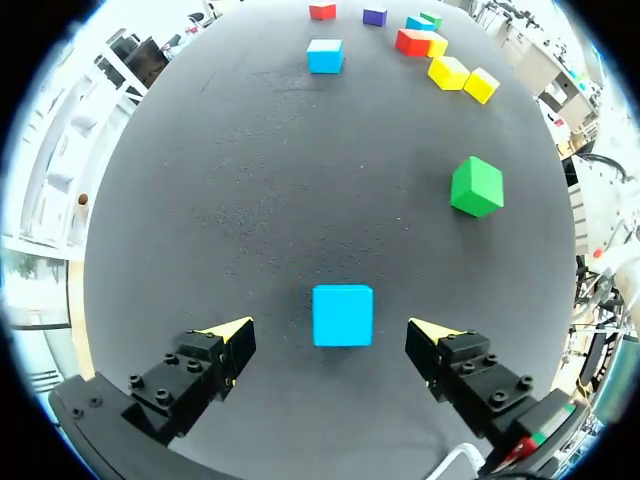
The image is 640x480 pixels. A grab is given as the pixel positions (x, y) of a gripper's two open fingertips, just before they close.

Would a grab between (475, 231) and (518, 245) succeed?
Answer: No

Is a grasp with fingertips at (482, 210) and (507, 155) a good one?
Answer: No

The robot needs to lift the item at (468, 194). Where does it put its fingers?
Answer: [[451, 230], [485, 161]]

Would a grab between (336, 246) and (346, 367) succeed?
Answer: Yes

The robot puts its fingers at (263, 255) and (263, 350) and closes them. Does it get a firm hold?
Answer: No

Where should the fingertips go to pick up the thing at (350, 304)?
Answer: [[301, 309], [383, 308]]

